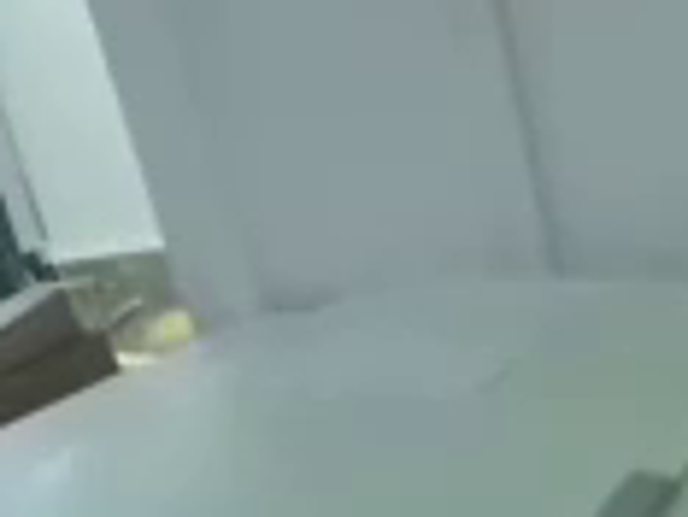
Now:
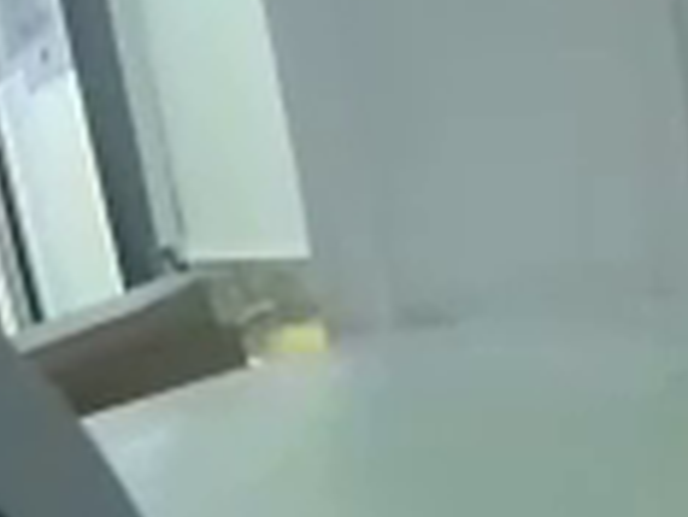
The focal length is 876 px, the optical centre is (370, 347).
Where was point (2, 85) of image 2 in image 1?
out of view
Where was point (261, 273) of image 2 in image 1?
[125, 266]
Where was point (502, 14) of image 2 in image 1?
[325, 0]
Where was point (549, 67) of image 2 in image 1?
[376, 49]
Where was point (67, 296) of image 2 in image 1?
out of view
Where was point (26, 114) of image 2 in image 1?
out of view
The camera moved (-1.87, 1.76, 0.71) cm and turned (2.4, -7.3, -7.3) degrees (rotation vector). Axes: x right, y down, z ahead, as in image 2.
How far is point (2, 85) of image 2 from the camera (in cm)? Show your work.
In image 1: out of view, so can't triangulate
Depth ≈ 214.8 cm
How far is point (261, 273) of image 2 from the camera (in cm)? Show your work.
In image 1: (125, 266)
Lens distortion: small
Without the rotation = (125, 266) rotated by (-2.4, 7.3, 7.3) degrees = (252, 282)
Parallax in x = 252 − 261 = -9 px, too small to triangulate
Depth ≈ 154.4 cm
